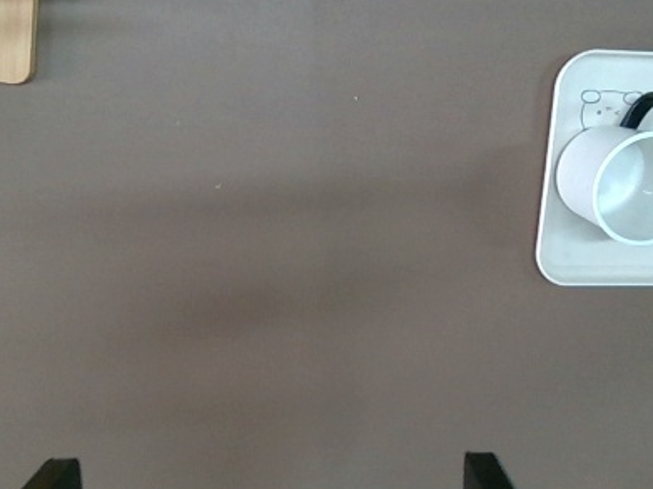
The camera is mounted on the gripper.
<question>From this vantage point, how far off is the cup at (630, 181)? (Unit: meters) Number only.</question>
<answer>0.609</answer>
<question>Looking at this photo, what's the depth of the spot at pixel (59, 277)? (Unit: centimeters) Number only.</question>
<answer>58.0</answer>
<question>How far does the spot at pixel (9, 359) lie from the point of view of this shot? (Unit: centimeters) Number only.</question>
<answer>59.7</answer>
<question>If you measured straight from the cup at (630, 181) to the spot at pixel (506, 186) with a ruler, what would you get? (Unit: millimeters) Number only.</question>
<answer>120</answer>
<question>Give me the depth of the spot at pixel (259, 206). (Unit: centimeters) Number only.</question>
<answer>58.0</answer>
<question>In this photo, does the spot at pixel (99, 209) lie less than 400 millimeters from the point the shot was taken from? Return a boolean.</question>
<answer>false</answer>
